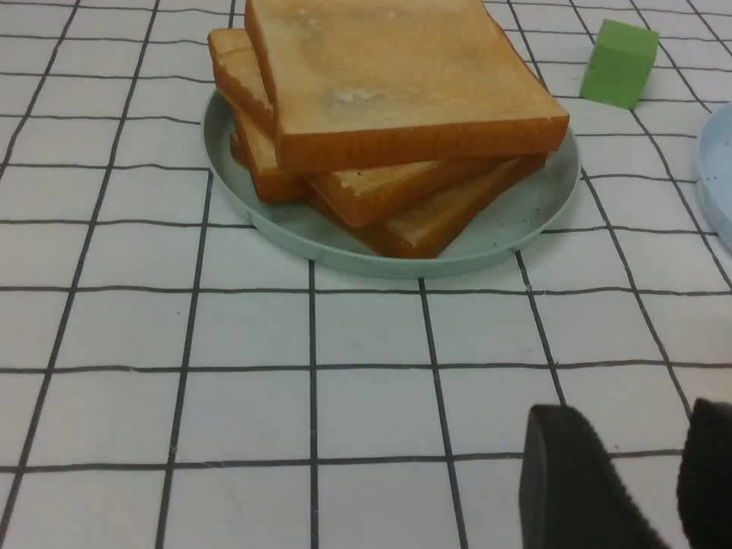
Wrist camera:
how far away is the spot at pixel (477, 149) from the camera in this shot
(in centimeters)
28.8 cm

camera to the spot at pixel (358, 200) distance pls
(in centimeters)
26.0 cm

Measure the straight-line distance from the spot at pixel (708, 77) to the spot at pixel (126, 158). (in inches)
14.3 in

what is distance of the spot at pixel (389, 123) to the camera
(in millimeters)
264 mm

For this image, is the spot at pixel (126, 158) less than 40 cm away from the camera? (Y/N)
Y

